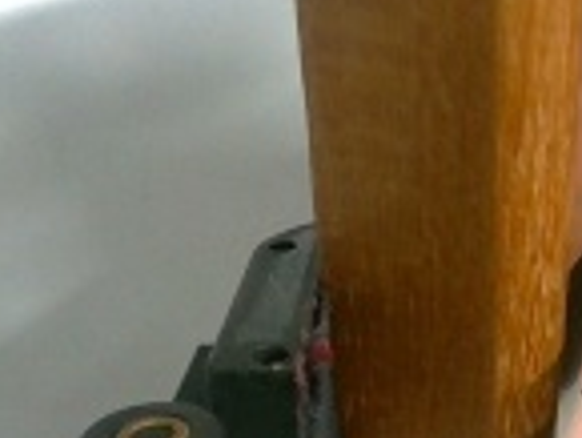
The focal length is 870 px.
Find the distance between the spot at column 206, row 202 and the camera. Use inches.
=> 7.5 in
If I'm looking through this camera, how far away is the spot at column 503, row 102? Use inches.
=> 2.8 in
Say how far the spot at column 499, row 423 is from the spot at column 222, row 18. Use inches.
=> 6.4 in
